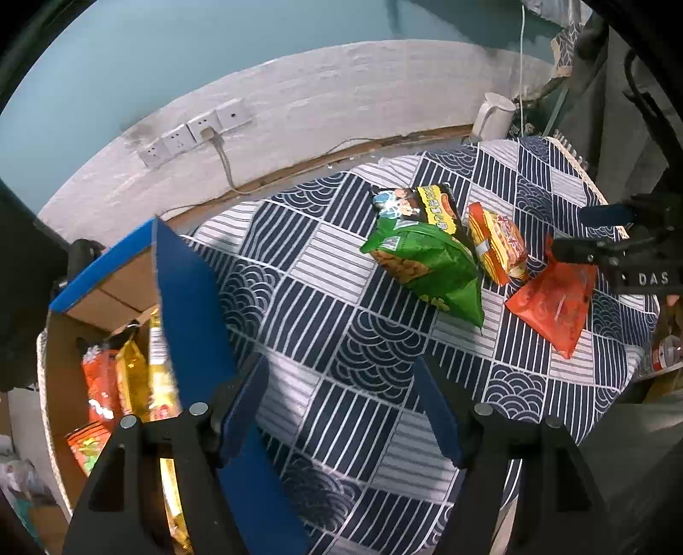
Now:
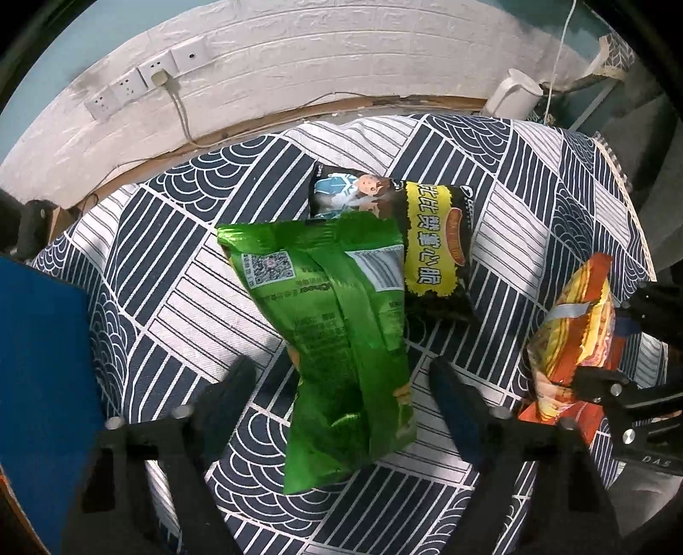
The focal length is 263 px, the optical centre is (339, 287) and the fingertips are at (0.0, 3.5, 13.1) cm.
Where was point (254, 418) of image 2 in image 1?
[361, 314]
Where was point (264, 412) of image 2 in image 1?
[367, 310]
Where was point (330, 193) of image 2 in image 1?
[383, 201]
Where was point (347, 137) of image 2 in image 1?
[385, 170]
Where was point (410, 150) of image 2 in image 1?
[419, 173]
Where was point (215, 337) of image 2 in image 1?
[333, 273]
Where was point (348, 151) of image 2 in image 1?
[388, 178]
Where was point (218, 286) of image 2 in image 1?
[331, 249]
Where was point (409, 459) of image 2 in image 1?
[454, 337]
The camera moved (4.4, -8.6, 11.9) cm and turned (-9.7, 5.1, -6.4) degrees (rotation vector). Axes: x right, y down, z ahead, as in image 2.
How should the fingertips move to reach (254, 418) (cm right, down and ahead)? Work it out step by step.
Same point in image 1: (361, 314)
Lens distortion: too large to triangulate
Depth ≈ 12.4 cm
Right of the camera ≈ -4.6 cm
Down from the camera ≈ 7.1 cm
Offset = (right, down, depth) - fingertips = (-4.6, 7.1, 12.4) - (0.0, 3.5, 13.1) = (-4.6, 3.6, -0.7) cm
Between the fingers? no
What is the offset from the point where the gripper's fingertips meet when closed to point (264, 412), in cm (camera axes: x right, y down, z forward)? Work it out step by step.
Same point in image 1: (367, 310)
Lens distortion: too large to triangulate
Depth ≈ 12.6 cm
Right of the camera ≈ -4.1 cm
Down from the camera ≈ 6.7 cm
Offset = (right, down, depth) - fingertips = (-4.1, 6.7, 12.6) - (0.0, 3.5, 13.1) = (-4.1, 3.2, -0.5) cm
Between the fingers? no
